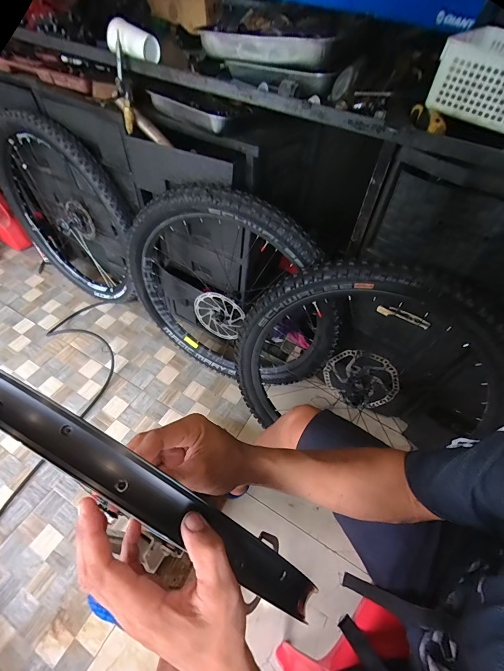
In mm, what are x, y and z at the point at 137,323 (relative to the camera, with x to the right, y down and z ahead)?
(-505, -48, 1377)

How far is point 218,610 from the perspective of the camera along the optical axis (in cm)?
21.4

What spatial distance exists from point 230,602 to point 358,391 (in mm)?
633

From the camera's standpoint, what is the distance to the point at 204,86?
64.0cm

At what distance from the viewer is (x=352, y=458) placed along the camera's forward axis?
1.243 feet

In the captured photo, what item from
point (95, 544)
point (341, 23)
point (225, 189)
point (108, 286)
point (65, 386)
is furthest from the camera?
point (108, 286)

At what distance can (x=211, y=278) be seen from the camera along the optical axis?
110.4cm

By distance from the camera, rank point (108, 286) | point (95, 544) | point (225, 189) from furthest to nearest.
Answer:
point (108, 286), point (225, 189), point (95, 544)

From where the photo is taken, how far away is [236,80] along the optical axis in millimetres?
648

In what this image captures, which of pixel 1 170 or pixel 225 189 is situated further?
pixel 1 170

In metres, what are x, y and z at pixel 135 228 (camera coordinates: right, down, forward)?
(-0.320, -0.292, 0.867)

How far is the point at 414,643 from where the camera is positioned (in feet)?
1.368

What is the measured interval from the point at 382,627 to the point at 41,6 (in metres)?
1.420

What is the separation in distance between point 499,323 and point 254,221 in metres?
0.532

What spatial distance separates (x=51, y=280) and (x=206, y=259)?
3.083 ft

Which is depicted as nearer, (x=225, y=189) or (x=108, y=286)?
(x=225, y=189)

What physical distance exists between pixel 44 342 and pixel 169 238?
0.704 m

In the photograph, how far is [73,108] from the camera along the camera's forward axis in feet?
2.921

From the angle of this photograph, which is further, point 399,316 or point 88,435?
point 399,316

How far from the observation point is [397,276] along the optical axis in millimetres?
604

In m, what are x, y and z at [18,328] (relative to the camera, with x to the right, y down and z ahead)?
(-0.981, -0.027, 1.318)

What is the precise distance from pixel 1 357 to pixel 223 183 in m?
1.117

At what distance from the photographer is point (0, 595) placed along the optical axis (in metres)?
0.803
